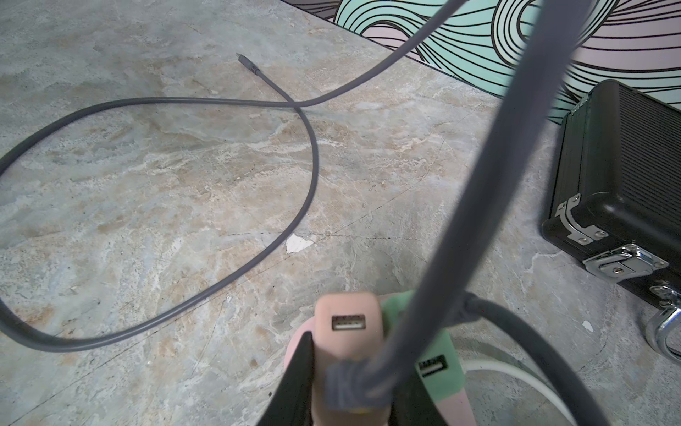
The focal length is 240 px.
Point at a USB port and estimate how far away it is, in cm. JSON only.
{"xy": [341, 321], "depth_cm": 9.2}
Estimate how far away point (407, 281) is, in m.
0.200
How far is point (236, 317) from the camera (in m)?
0.166
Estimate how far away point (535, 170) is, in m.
0.291
